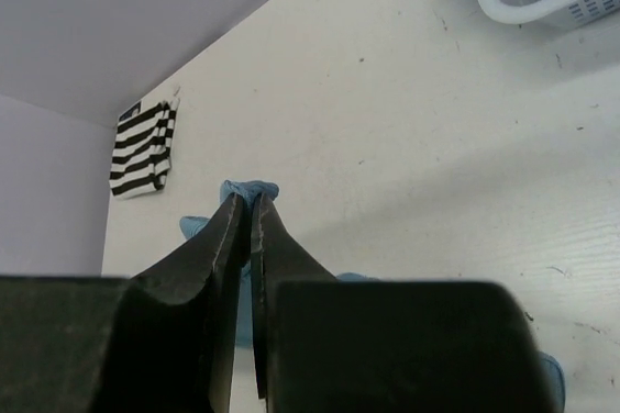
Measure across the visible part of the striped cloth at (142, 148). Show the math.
Actual span ≈ 19.3 cm
Endpoints: (136, 194), (148, 107)
Span in pixels = √((148 - 136)² + (194 - 107)²) = 88 px
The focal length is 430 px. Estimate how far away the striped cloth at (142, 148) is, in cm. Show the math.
Depth = focal length × actual span / span in pixels = 430 × 19.3 / 88 = 94.3 cm
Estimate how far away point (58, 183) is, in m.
1.001
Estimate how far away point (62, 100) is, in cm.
101.8
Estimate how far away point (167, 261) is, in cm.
8.7
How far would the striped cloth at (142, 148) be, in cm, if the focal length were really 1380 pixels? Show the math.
Depth = focal length × actual span / span in pixels = 1380 × 19.3 / 88 = 302.7 cm
